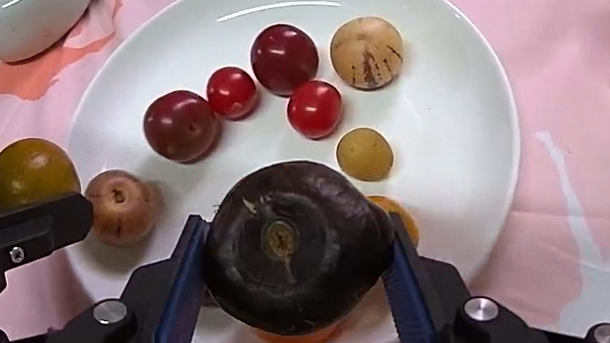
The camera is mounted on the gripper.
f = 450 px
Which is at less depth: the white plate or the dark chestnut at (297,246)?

The dark chestnut is closer.

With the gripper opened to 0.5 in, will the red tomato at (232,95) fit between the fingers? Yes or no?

no

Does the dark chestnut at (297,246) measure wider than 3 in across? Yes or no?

no

